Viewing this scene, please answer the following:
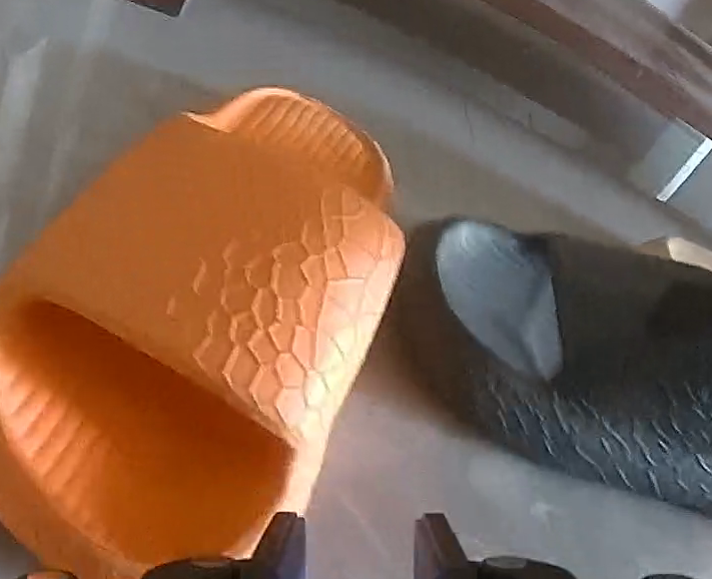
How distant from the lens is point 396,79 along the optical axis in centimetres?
45.7

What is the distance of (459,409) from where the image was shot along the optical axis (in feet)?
0.88

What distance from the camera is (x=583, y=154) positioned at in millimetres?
530

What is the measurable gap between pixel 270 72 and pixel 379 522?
0.838 feet

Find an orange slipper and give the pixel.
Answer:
(179, 342)

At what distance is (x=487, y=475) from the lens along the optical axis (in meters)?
0.26

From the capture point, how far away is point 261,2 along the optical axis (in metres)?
0.44

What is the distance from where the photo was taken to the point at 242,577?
3.88 inches

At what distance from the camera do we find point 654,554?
0.27 meters

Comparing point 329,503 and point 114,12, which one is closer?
point 329,503

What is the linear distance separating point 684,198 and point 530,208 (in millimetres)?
251

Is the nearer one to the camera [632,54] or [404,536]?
[404,536]

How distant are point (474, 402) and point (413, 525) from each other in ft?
0.19

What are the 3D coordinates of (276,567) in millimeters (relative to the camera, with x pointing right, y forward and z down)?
(-12, 102, 40)

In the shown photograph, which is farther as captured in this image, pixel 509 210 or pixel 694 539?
pixel 509 210

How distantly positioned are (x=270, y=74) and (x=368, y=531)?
0.26 metres

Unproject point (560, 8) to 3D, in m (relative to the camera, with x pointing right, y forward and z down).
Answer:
(0.113, 0.385, -0.159)

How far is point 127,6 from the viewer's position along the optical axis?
14.55 inches
